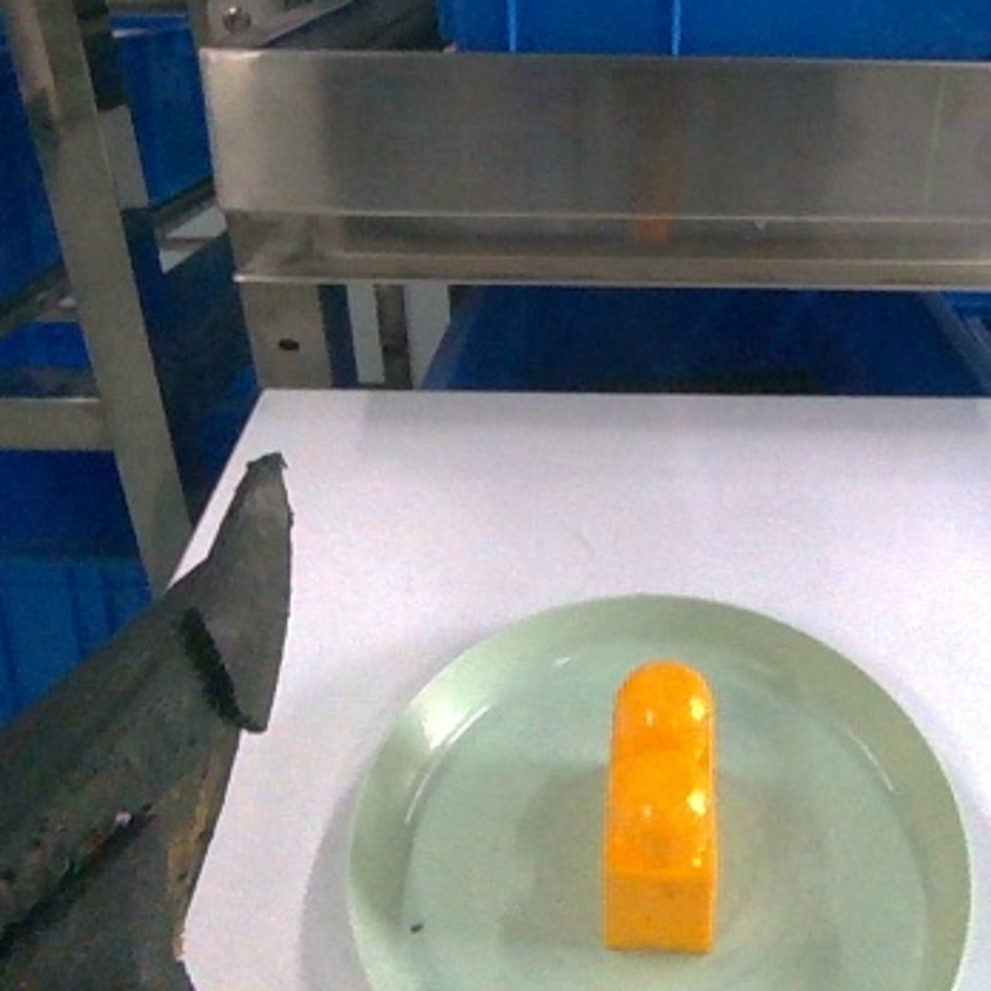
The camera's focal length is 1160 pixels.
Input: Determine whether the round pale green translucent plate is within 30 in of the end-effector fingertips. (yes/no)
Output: Yes
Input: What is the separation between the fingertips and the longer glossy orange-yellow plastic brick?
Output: 9.3 in
